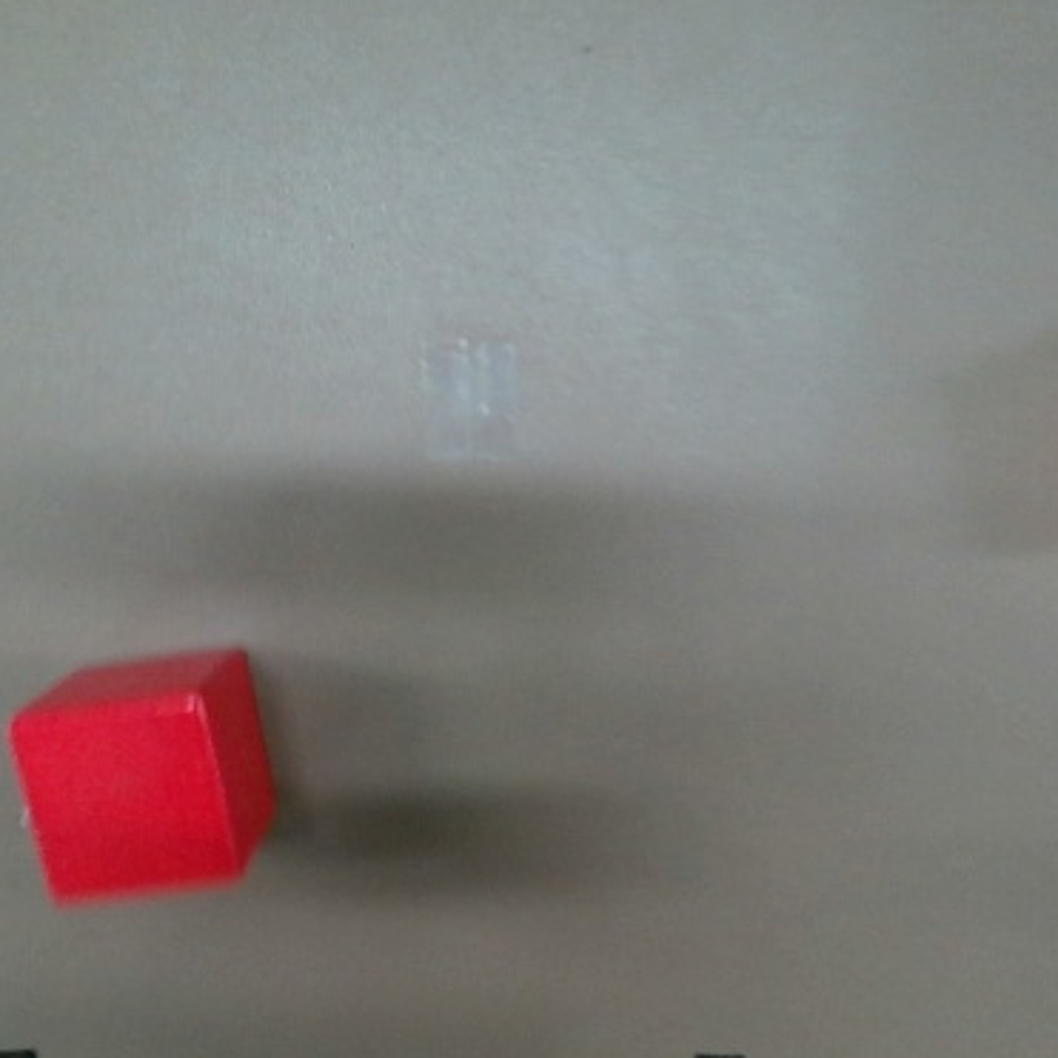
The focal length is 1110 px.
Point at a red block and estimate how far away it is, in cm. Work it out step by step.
Pixel: (141, 765)
Edge pixels: (24, 793), (267, 758)
Size in the image = sqrt((267 - 24)^2 + (793 - 758)^2) = 246 px
Actual size ≈ 6.3 cm
Distance = focal length * actual size / size in the image = 1110 * 6.3 / 246 = 28.4 cm
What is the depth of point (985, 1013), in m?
0.33
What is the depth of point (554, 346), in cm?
28.0
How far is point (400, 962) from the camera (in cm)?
32.8
